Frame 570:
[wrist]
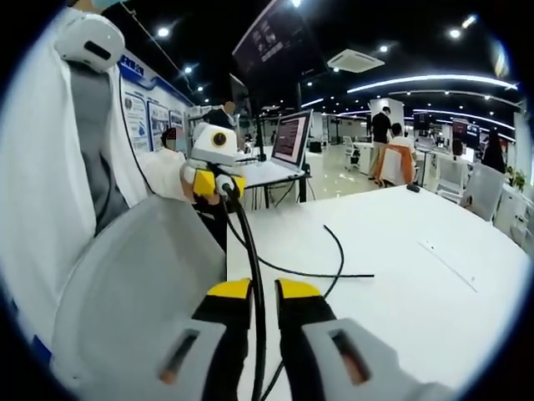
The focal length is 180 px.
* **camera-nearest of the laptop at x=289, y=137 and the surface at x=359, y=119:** laptop at x=289, y=137
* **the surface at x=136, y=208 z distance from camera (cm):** 25.1
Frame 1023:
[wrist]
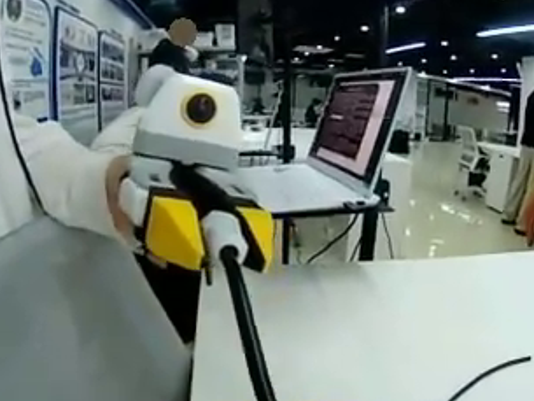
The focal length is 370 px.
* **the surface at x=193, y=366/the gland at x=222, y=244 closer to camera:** gland at x=222, y=244
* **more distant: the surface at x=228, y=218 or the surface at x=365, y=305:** surface at x=365, y=305
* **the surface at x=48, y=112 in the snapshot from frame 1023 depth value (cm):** 217.9
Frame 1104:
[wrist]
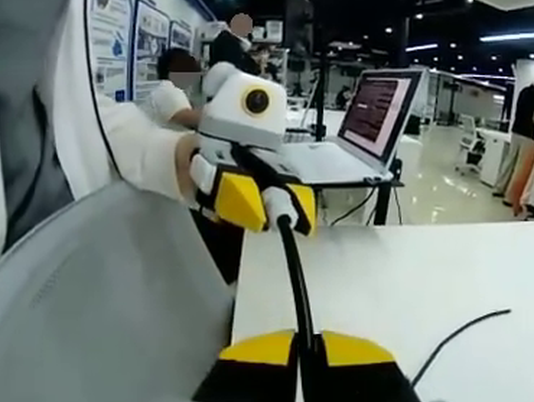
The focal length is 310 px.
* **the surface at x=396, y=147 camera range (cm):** 58.3
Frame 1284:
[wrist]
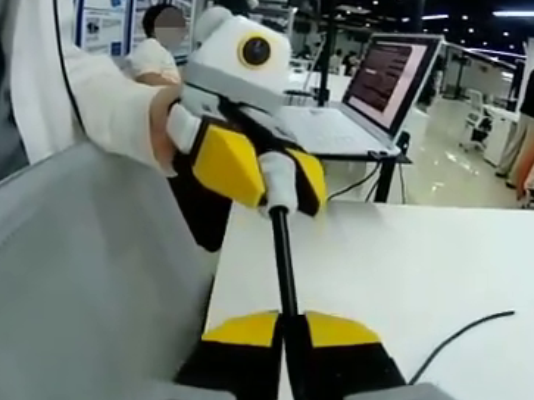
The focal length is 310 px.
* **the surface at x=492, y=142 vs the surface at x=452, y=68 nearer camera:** surface at x=492, y=142
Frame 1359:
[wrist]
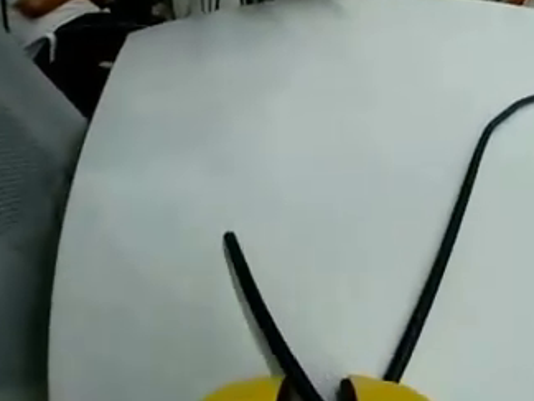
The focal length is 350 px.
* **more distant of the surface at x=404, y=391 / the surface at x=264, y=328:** surface at x=264, y=328
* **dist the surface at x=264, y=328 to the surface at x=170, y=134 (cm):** 16.6
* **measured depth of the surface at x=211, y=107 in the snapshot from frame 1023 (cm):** 25.9
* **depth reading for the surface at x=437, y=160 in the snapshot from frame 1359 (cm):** 19.4
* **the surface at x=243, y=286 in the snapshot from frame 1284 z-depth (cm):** 43.3
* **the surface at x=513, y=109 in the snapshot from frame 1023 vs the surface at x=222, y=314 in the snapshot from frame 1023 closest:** surface at x=222, y=314 in the snapshot from frame 1023
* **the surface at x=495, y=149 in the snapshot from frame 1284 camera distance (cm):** 305.3
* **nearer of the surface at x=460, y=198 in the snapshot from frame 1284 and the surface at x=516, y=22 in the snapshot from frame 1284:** surface at x=460, y=198 in the snapshot from frame 1284
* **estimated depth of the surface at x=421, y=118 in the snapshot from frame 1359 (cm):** 22.7
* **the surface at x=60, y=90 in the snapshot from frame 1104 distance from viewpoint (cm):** 24.5
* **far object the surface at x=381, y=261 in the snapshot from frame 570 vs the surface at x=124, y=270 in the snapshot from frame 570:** surface at x=381, y=261 in the snapshot from frame 570
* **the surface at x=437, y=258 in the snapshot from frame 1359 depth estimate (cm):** 14.6
